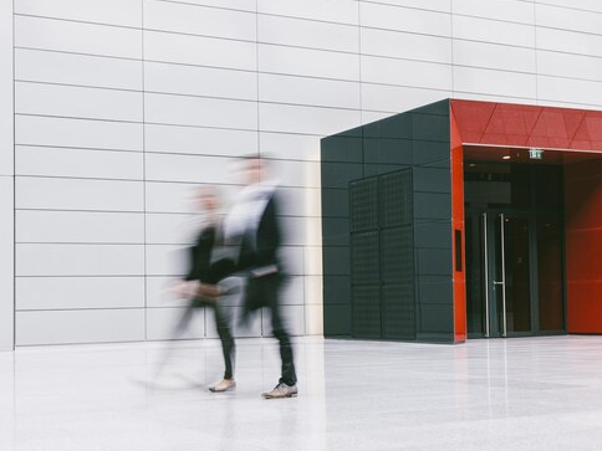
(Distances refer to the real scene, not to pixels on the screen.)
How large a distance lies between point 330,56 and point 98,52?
5348 millimetres

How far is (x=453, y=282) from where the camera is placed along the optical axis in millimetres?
15414

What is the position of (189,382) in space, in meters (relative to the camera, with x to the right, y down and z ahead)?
(-1.14, 1.60, 8.91)

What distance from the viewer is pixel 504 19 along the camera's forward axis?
879 inches

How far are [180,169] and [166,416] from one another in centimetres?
1235

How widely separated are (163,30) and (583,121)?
8.74m

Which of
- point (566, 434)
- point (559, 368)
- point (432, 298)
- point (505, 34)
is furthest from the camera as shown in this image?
point (505, 34)

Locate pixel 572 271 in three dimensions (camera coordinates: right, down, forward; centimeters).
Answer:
(601, 102, 1956)

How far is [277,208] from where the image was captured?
7415mm

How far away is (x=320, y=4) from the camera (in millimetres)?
19960

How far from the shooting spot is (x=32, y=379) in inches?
380

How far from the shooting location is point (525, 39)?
74.3 ft

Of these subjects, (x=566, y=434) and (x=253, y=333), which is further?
(x=253, y=333)

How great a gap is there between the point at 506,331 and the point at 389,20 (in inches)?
303

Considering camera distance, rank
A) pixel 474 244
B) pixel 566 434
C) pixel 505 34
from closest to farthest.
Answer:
1. pixel 566 434
2. pixel 474 244
3. pixel 505 34

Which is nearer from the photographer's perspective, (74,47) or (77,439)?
(77,439)

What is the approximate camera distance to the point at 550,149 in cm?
1767

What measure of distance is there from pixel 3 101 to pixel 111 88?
225 centimetres

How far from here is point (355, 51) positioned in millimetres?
20244

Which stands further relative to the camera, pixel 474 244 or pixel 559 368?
pixel 474 244

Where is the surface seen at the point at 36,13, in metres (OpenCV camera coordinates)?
(-5.16, -4.16, 16.87)

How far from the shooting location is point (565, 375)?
29.5 feet

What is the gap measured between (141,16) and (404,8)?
258 inches
